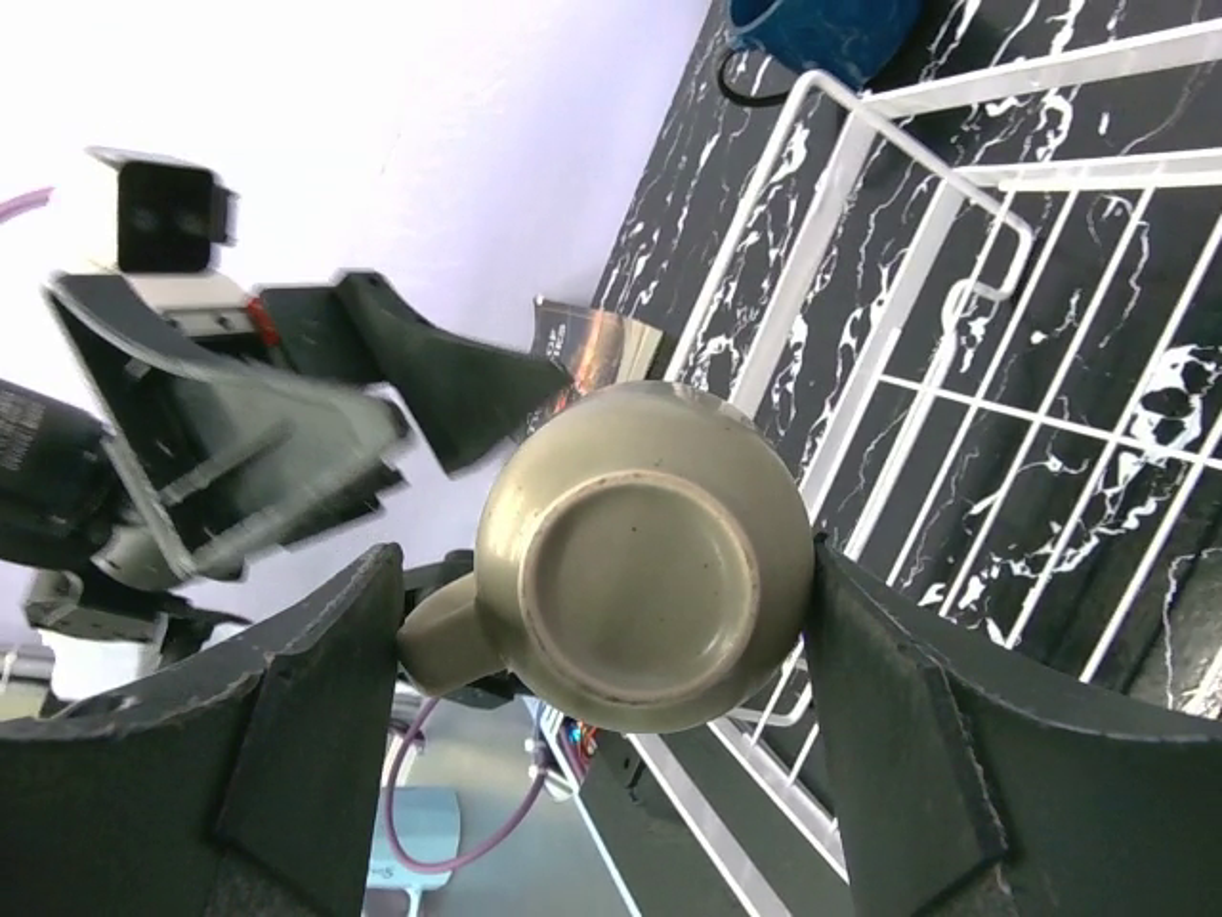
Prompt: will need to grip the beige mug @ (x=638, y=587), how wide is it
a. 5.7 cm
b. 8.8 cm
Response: a

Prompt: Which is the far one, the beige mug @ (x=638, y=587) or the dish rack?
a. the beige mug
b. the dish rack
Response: b

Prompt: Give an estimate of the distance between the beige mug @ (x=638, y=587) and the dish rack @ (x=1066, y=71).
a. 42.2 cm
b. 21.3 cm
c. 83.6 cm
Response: b

